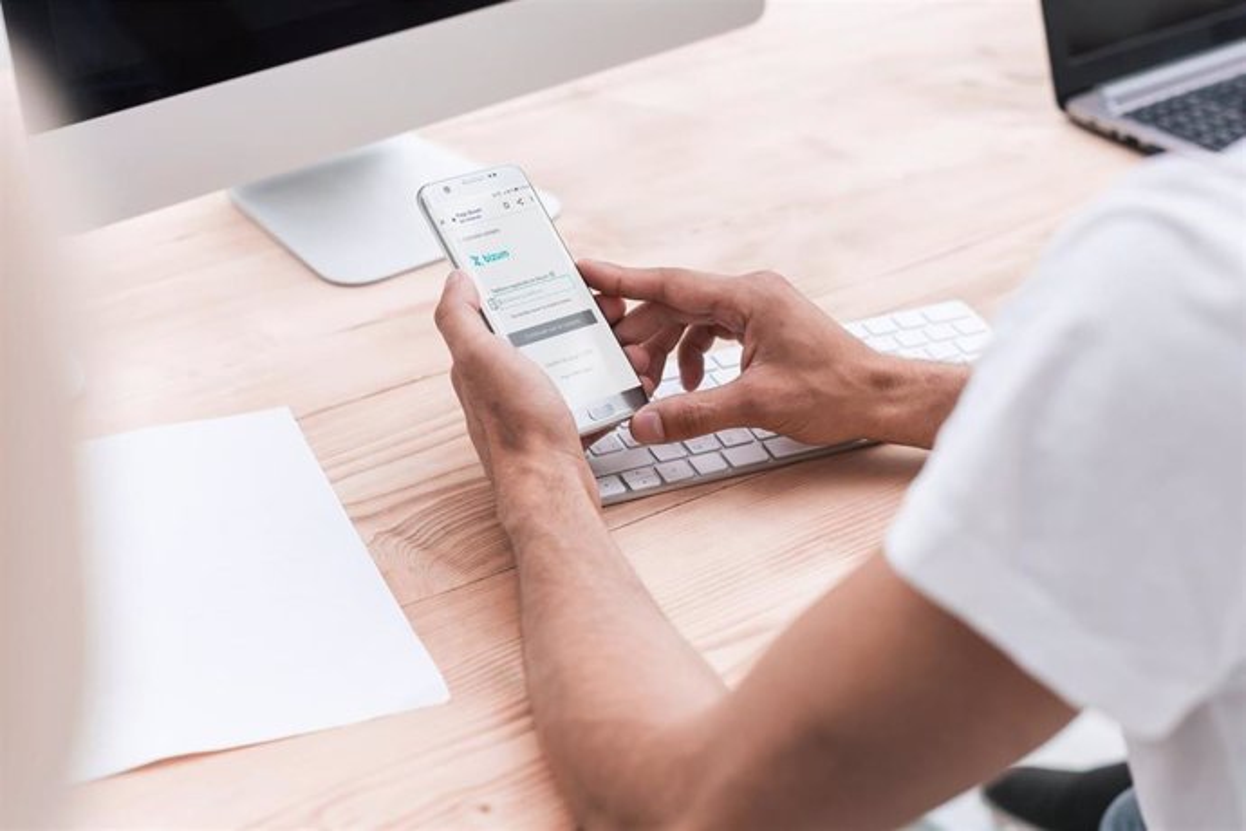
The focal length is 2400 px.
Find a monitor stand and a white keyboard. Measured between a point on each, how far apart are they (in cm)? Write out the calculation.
Monitor stand: pixel (356, 210), depth ≈ 152.0 cm
White keyboard: pixel (764, 445), depth ≈ 127.3 cm
Gap in the image plane ≈ 28.5 cm
Depth gap = 152.0 − 127.3 = 24.7 cm
Distance = √(gap in the image plane² + depth gap²) = √(28.5² + 24.7²) = 37.7 cm
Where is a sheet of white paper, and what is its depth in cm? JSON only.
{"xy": [228, 598], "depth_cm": 116.0}
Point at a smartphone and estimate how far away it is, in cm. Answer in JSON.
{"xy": [533, 289], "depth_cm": 126.0}
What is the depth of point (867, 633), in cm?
94.3
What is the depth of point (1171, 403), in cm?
88.8
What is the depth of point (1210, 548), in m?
0.901
